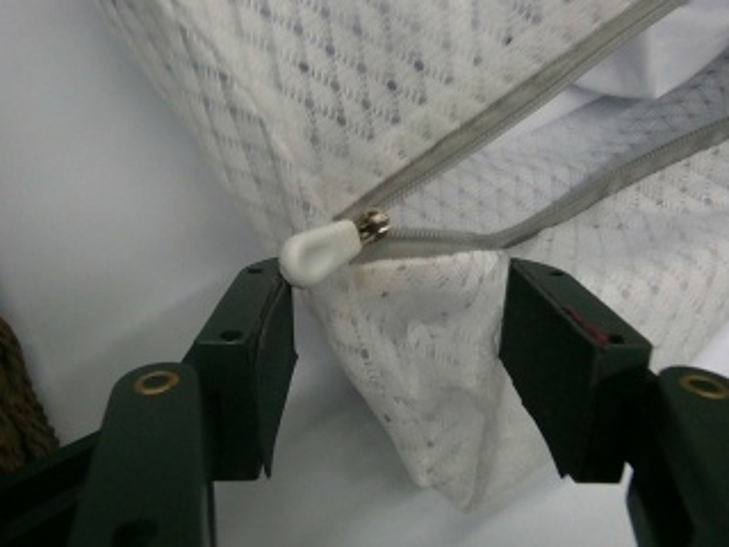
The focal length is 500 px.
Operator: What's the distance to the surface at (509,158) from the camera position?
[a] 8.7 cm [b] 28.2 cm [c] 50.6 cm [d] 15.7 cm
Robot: [d]
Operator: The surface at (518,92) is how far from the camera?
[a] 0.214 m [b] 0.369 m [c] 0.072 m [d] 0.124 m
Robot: [d]
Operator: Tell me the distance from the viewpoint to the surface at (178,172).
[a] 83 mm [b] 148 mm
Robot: [b]
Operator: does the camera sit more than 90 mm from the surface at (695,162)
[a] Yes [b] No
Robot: [a]
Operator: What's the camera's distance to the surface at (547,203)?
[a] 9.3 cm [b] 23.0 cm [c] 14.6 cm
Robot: [c]
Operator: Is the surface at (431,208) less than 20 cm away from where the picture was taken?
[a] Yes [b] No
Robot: [a]
